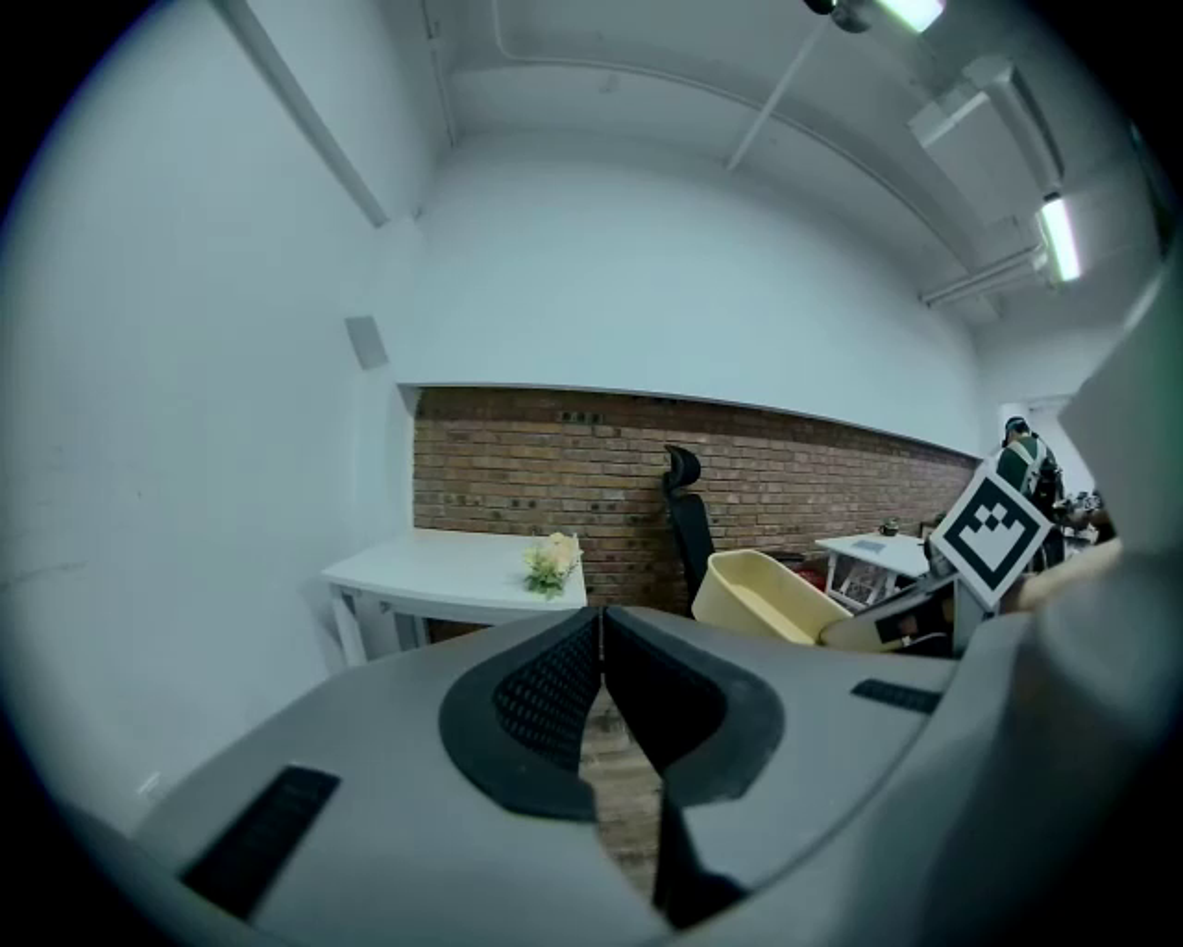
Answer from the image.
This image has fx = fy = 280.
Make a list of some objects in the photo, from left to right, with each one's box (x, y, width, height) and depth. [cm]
- white table: [322, 529, 264, 137], 73.9 cm
- flower bouquet: [525, 533, 55, 66], 72.3 cm
- black office chair: [662, 444, 53, 159], 110.2 cm
- yellow plastic bin: [691, 549, 159, 97], 25.4 cm

